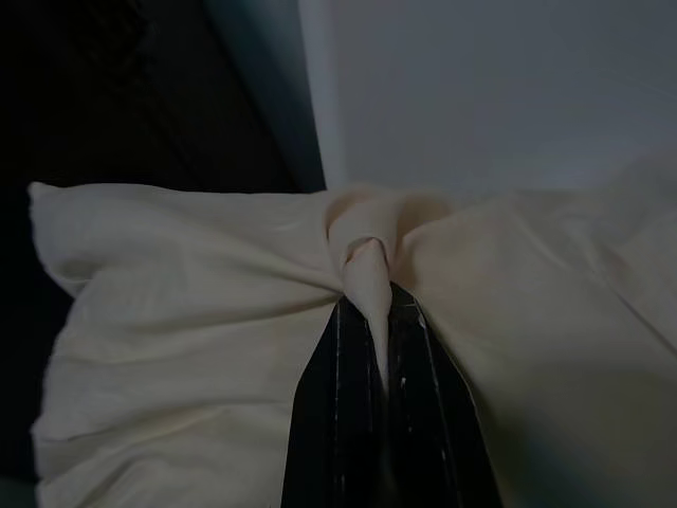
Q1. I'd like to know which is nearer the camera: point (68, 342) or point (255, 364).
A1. point (255, 364)

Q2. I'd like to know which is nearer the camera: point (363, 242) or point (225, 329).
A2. point (363, 242)

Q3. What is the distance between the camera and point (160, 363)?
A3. 12.8 cm

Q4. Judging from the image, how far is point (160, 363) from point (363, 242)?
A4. 7.3 cm

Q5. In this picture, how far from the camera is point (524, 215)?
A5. 11.3 cm

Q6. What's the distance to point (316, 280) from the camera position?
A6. 11.5 cm

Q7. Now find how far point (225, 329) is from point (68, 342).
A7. 6.0 cm

